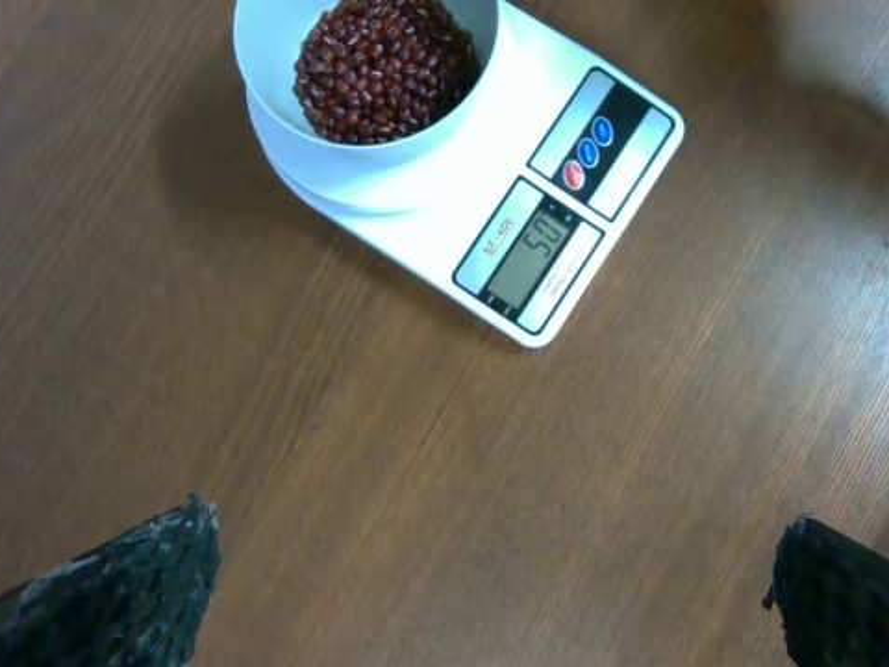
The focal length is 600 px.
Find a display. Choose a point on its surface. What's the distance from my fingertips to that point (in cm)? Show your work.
Where the fingertips would meet: at (500, 547), depth ≈ 9.5 cm
Display: at (528, 260), depth ≈ 31.9 cm
Forward = object depth - fingertip depth = 31.9 - 9.5 = 22.4 cm
Right of the fingertips ≈ 1.2 cm
Down from the fingertips ≈ -7.3 cm
Straight-line distance = sqrt(forward^2 + right^2 + down^2) = sqrt(22.4^2 + 1.2^2 + (-7.3)^2) = 23.6 cm
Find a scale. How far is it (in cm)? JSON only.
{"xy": [499, 213], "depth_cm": 31.8}
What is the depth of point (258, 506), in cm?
32.8
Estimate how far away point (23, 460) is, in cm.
33.6
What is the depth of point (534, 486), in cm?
32.4
